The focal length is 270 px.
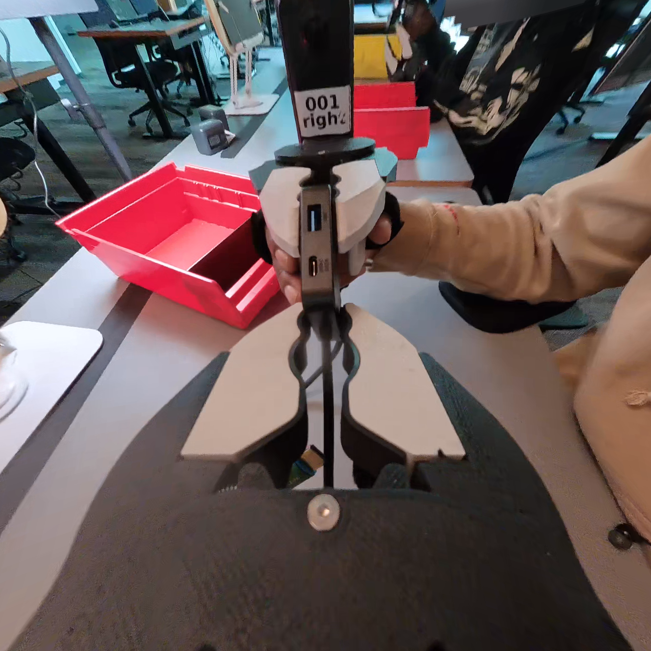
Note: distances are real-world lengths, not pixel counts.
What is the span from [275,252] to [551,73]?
101.2cm

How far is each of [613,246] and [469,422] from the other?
1.152 feet

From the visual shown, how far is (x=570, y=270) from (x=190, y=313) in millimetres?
493

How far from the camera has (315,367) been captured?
341 mm

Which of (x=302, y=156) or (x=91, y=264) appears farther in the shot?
(x=91, y=264)

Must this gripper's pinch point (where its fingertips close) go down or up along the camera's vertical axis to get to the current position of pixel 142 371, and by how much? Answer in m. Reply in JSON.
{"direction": "down", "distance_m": 0.067}

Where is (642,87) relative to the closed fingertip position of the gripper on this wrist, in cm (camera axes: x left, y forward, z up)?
(-352.4, 289.6, 264.2)

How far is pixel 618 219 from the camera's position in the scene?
27.0cm

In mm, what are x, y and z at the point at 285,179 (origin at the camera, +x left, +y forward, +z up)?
(24, 161, 86)

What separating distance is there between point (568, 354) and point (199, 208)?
0.64m

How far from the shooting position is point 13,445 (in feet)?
0.96

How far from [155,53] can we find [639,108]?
4160 mm

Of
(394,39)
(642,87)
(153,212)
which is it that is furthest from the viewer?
(642,87)

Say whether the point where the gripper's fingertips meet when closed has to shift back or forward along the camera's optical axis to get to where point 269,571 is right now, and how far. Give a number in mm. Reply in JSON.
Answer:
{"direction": "back", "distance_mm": 101}

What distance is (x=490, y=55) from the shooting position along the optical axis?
0.80 metres

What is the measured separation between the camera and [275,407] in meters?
0.07

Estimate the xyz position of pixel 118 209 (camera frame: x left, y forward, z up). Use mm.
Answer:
(328, 434, 184)

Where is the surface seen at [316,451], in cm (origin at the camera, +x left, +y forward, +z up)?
(0.8, 26.5, -12.2)

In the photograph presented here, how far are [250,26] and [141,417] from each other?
1.17m

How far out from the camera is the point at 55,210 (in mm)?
1816

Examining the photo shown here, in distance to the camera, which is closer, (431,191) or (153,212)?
(153,212)

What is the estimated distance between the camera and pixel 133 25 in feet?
7.64

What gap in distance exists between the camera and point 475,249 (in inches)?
12.24

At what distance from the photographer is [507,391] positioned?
0.31m

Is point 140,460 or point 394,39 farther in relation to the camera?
point 394,39

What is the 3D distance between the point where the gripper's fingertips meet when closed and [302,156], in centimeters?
11.0

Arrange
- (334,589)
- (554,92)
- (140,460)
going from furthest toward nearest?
1. (554,92)
2. (140,460)
3. (334,589)
